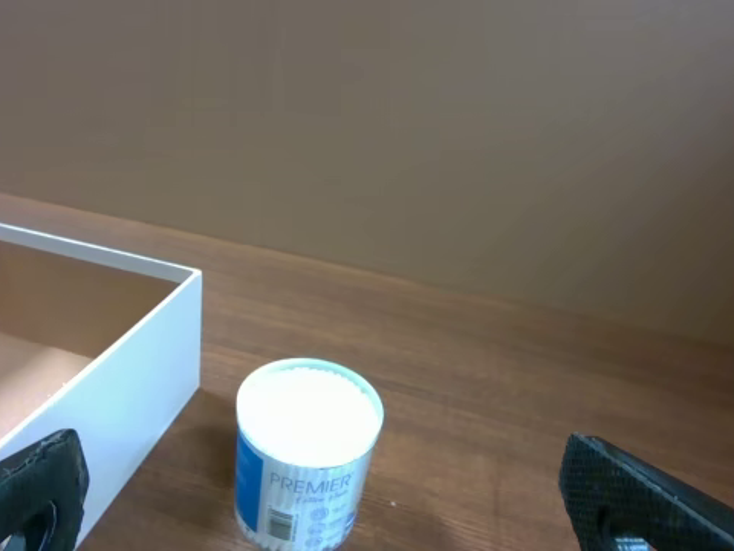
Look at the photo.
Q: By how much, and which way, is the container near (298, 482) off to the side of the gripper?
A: For the fingers to line up with the container near (298, 482), the hand should shift 0.8 in to the left.
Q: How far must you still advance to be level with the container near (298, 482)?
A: To be level with the container near (298, 482), the gripper must still advance 4.2 in.
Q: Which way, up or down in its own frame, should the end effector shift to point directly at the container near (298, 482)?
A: For pointing at the container near (298, 482), the required vertical shift in the gripper's own frame is down.
